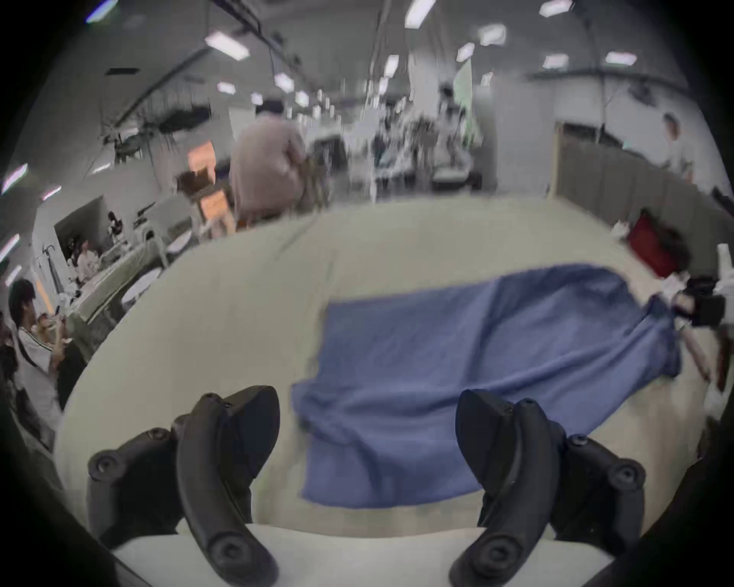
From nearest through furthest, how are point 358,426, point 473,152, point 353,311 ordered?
1. point 358,426
2. point 353,311
3. point 473,152

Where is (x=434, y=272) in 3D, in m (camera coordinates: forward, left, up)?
(0.399, -0.127, 0.042)

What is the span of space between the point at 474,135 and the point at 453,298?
11.682 ft

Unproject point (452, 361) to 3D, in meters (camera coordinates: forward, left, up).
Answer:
(0.241, -0.101, -0.081)

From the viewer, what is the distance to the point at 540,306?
0.916ft

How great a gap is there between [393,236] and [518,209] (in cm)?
55.6

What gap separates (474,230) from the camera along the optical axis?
536 mm

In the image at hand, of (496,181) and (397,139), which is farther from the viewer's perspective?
(397,139)

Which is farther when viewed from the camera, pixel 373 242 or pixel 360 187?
pixel 360 187

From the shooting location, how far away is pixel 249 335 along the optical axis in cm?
32.3

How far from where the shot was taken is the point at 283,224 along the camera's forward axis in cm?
81.2

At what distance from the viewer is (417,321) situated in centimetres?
30.1

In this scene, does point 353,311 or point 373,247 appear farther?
point 373,247

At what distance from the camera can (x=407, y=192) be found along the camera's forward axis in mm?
3060

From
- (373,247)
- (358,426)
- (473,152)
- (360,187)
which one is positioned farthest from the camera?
(360,187)

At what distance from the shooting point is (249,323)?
0.35m

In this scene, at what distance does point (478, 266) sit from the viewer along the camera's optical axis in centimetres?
39.7

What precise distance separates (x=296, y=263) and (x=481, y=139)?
353.4 cm

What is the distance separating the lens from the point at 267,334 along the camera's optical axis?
321mm

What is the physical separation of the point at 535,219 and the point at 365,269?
0.64 meters

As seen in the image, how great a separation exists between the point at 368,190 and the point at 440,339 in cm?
376.0

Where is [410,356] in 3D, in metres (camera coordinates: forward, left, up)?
(0.258, -0.052, -0.077)

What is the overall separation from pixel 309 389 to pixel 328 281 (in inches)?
9.01
